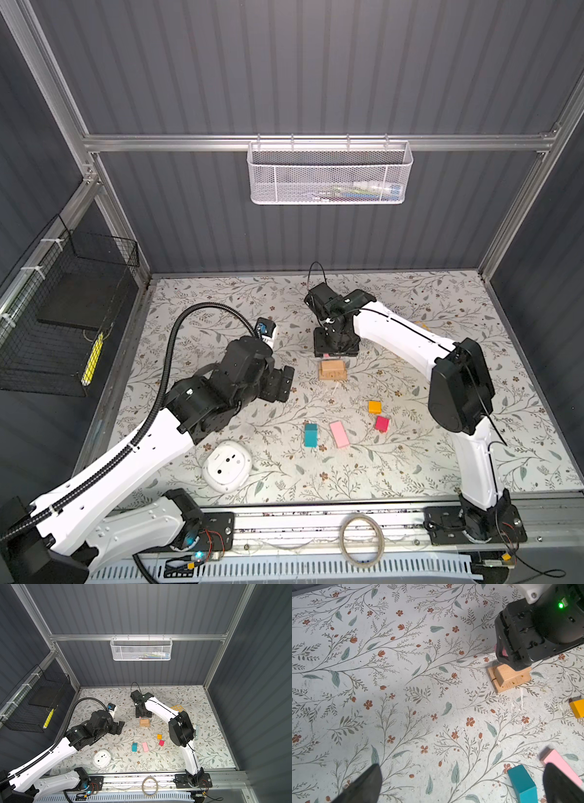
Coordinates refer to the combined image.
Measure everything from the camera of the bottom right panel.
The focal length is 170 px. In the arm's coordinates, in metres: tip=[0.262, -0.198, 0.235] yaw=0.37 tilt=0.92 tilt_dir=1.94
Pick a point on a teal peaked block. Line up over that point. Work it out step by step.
Teal peaked block: at (522, 785)
Spot straight below the gripper: (459, 768)
Offset right in the picture ≈ 0.097 m
Offset up in the picture ≈ -0.023 m
Picture right, in the arm's axes = (cos(yaw), sin(yaw)) = (cos(0.37), sin(0.37)) = (0.932, 0.362)
Picture up, in the arm's axes = (-sin(yaw), cos(yaw)) = (-0.362, 0.932)
Move = offset right × picture right + offset up × picture up = 0.097 × (0.932, 0.362) + (-0.023) × (-0.362, 0.932) = (0.099, 0.014) m
Target = tip + move = (0.262, -0.198) + (0.099, 0.014) = (0.361, -0.184) m
Distance to move = √(0.099² + 0.014²) = 0.100 m
Lined up before moving (within 0.02 m)? 0.100 ≥ 0.02, so no
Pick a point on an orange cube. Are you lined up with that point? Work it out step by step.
Orange cube: at (581, 707)
Spot straight below the gripper: (459, 768)
Offset right in the picture ≈ 0.230 m
Offset up in the picture ≈ 0.094 m
Picture right, in the arm's axes = (cos(yaw), sin(yaw)) = (cos(0.37), sin(0.37)) = (0.932, 0.362)
Picture up, in the arm's axes = (-sin(yaw), cos(yaw)) = (-0.362, 0.932)
Move = offset right × picture right + offset up × picture up = 0.230 × (0.932, 0.362) + 0.094 × (-0.362, 0.932) = (0.180, 0.171) m
Target = tip + move = (0.262, -0.198) + (0.180, 0.171) = (0.442, -0.027) m
Distance to move = √(0.180² + 0.171²) = 0.248 m
Lined up (within 0.02 m)? 0.248 ≥ 0.02, so no
